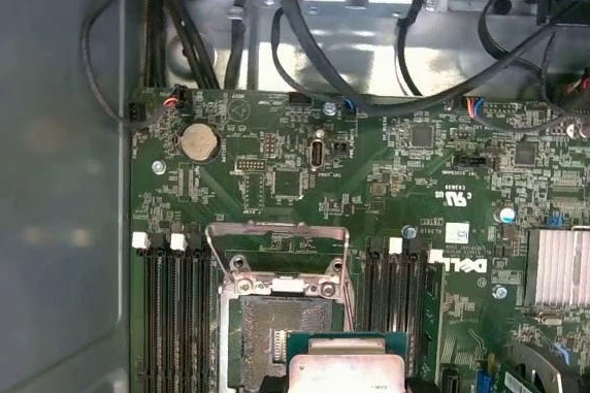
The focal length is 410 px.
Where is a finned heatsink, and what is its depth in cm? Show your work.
Position in the image: (574, 264)
Edge pixels: (570, 305), (574, 230)
Span in the image = √((574 - 570)² + (305 - 230)²) = 75 px
Actual span ≈ 4.2 cm
Depth = focal length × actual span / span in the image = 410 × 4.2 / 75 = 23.0 cm
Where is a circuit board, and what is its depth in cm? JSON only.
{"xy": [426, 178], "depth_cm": 23.1}
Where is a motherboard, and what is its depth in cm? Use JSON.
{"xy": [500, 247], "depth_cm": 23.3}
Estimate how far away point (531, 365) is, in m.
0.190
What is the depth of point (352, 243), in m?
0.234
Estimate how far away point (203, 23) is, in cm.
24.3
